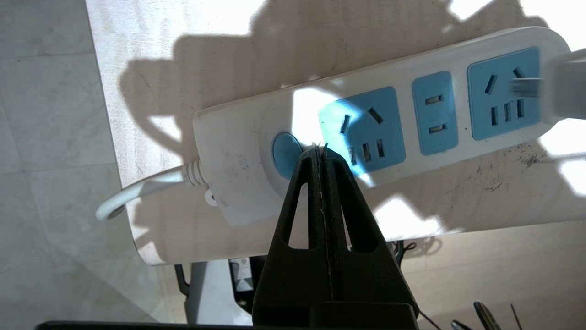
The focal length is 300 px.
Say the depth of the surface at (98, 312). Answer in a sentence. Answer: The camera sees the surface at (98, 312) at a depth of 100 centimetres.
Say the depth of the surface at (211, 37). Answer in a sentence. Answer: The camera sees the surface at (211, 37) at a depth of 14 centimetres.
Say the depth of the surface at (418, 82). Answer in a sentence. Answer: The camera sees the surface at (418, 82) at a depth of 15 centimetres.
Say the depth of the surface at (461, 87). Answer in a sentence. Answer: The camera sees the surface at (461, 87) at a depth of 15 centimetres.
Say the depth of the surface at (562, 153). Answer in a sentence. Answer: The camera sees the surface at (562, 153) at a depth of 19 centimetres.
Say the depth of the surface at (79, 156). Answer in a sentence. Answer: The camera sees the surface at (79, 156) at a depth of 80 centimetres.
